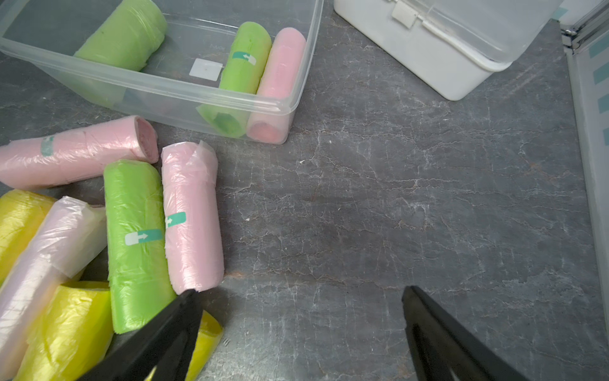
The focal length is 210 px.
> What's the left/right, up/down, in/out move that gets the jaws onto the white sticker at x=206, y=69, in inches? Round it. Just the number. Use signs: + is right and down and forward.
[-5, -4, +11]
> How far past the fingertips, in the pointing direction, is the pink roll at x=64, y=157, in inches? Round it. Just the number.
6
> sideways offset the pink roll at x=64, y=157 vs gripper
In inches, please. Round it. Just the number. Use signs: + is right.
-10
> distance left right from fingers to the storage box at x=204, y=41, in inches? Round it. Just the number. Use signs: + is right.
-6
> if the hand moves 6 in straight ahead, does it still fall short of the storage box at x=204, y=41
yes
> What lateral offset do the fingertips have to make up to be aligned with the green roll at x=142, y=292, in inches? Round it. Just the number. Use signs: + is right.
-5
